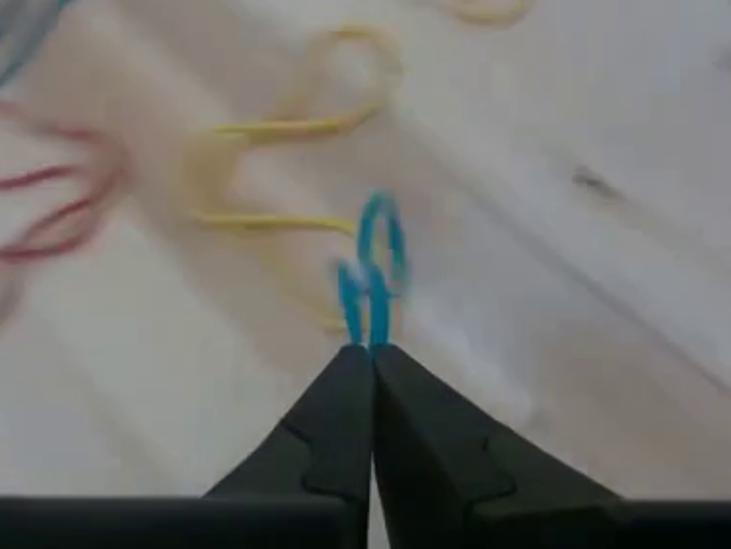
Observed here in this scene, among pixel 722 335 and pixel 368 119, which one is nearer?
pixel 722 335

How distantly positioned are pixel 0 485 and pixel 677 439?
7.49 inches

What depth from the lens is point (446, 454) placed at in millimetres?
70

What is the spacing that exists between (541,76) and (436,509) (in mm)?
164

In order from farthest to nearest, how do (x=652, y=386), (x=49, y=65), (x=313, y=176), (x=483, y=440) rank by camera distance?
1. (x=49, y=65)
2. (x=313, y=176)
3. (x=652, y=386)
4. (x=483, y=440)

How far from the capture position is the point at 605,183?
0.622ft

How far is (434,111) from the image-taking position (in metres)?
0.20

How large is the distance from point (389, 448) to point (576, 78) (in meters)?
0.15

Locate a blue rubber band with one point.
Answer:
(370, 281)

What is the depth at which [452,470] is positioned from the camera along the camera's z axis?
0.07 m

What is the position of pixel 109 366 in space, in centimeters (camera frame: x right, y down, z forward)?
(-7.9, 2.8, 18.9)

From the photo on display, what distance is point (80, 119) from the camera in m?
0.22

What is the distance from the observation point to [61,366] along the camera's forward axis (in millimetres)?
190

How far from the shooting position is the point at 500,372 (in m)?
0.18

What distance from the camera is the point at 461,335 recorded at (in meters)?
0.18

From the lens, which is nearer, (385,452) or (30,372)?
(385,452)

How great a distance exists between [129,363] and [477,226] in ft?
0.37

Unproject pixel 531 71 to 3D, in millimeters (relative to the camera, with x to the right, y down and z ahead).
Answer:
(52, -64, 202)
